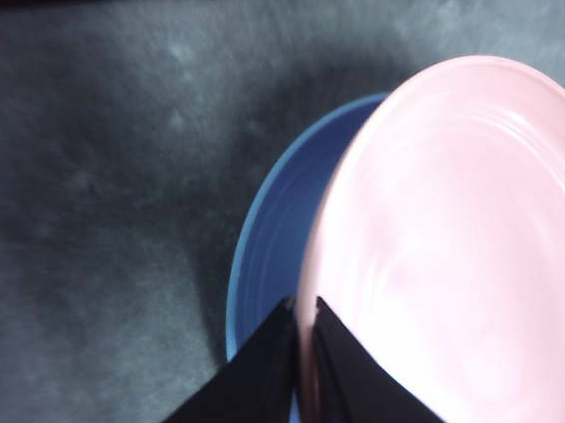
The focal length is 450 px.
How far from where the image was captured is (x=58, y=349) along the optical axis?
0.528 ft

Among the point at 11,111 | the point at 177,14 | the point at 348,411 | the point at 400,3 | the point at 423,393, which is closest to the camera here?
the point at 348,411

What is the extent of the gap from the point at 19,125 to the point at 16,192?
2.4 centimetres

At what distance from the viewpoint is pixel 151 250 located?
0.585 ft

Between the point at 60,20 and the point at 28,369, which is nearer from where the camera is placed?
the point at 28,369

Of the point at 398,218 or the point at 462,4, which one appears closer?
the point at 398,218

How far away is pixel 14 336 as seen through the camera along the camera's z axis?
0.156 metres

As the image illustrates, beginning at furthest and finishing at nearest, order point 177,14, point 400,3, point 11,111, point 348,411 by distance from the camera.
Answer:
point 400,3 → point 177,14 → point 11,111 → point 348,411

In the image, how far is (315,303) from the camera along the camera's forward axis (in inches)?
4.27

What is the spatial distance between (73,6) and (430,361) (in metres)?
0.187

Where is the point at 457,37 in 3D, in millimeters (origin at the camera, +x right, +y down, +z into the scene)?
(106, -106, 270)

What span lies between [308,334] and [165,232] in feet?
0.312

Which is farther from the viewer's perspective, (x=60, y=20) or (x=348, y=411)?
(x=60, y=20)

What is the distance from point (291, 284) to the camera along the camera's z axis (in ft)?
0.625

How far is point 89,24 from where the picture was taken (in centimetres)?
18.2

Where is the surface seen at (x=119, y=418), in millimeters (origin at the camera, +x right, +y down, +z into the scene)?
(-58, 74, 165)

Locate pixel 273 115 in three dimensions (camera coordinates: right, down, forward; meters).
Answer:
(-0.004, -0.045, 0.209)

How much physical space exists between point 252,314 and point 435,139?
93 mm

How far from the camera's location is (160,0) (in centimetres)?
19.6

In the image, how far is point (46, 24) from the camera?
17.5 cm

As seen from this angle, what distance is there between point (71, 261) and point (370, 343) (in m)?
0.109

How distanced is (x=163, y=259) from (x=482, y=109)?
14.0 cm

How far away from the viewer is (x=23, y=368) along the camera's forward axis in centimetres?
15.6
